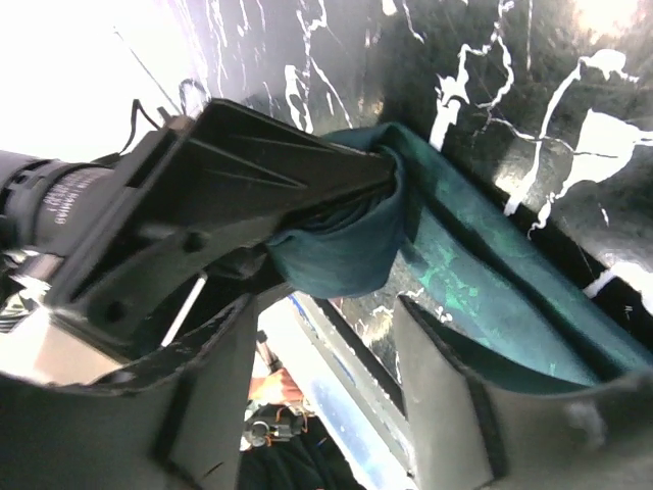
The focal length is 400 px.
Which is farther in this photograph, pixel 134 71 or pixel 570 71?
pixel 134 71

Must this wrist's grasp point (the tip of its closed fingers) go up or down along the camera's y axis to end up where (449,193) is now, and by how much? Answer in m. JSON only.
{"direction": "up", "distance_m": 0.039}

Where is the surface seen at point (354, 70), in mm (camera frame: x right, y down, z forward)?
(10, -72, 162)

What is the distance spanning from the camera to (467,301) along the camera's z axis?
161 millimetres

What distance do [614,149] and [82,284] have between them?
148 millimetres

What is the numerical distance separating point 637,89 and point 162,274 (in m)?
0.136

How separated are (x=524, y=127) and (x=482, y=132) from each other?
1.5 centimetres

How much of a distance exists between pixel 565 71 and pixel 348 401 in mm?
470

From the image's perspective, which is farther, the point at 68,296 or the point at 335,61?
the point at 335,61

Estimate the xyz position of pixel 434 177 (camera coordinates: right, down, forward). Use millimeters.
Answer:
(38, -26, 146)

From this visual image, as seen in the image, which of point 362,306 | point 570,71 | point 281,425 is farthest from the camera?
point 281,425

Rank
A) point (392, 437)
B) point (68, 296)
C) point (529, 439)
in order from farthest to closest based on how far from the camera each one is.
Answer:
point (392, 437)
point (68, 296)
point (529, 439)

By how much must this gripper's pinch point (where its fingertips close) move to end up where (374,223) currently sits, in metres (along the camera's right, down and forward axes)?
(0.018, -0.029, 0.000)

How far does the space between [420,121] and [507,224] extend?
48 millimetres

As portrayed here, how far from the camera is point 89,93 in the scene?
2.335 feet

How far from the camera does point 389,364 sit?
0.307 m

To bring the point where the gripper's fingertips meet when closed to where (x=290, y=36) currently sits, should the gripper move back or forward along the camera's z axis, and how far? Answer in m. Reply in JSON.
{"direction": "forward", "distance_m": 0.042}

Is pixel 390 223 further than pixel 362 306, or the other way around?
pixel 362 306

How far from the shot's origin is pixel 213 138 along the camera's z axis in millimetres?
158

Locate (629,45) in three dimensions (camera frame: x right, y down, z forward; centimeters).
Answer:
(6.1, -4.2, 8.1)

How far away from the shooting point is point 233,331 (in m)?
0.109

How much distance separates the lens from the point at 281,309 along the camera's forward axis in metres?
0.579

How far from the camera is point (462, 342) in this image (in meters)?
0.096

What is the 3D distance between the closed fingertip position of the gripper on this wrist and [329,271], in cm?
1.5

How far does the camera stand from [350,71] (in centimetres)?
16.5

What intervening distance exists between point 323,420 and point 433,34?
30.82 inches

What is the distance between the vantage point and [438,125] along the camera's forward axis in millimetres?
138
